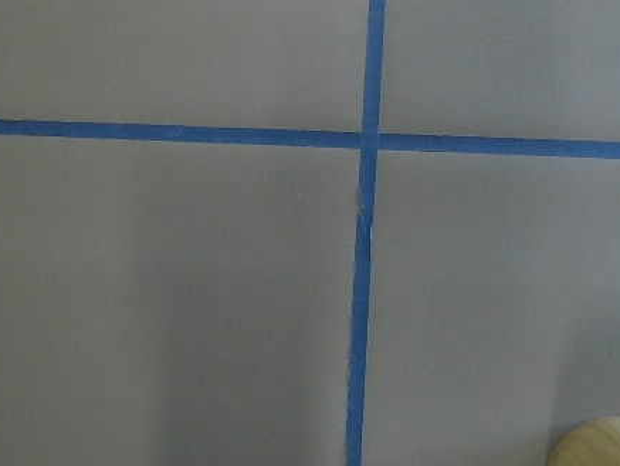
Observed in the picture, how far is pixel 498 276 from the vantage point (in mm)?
386

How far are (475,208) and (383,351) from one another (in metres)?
0.102

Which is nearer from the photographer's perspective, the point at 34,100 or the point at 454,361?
the point at 454,361

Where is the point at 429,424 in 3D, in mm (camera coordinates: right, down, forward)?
(70, 112, 387)

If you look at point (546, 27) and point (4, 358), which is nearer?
point (546, 27)

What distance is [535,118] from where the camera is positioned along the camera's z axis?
387 mm

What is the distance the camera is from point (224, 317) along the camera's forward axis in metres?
0.403

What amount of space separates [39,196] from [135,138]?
0.231 feet

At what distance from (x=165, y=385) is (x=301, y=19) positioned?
23.9 centimetres

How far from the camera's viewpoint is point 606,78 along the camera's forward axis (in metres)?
0.383

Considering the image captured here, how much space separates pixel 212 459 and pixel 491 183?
234 mm

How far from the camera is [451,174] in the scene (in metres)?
0.391

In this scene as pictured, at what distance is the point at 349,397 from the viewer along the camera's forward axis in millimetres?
393

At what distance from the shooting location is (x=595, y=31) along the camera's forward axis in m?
0.385

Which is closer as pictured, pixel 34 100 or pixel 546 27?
pixel 546 27

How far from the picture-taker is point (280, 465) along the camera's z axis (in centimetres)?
39.5

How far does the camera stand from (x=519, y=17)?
39.1 centimetres

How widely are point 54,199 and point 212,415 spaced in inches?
6.49

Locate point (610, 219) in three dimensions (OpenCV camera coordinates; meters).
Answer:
(0.178, -0.008, 0.380)

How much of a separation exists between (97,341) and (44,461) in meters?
0.077

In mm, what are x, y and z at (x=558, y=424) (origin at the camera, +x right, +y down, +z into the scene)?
(144, 111, 379)
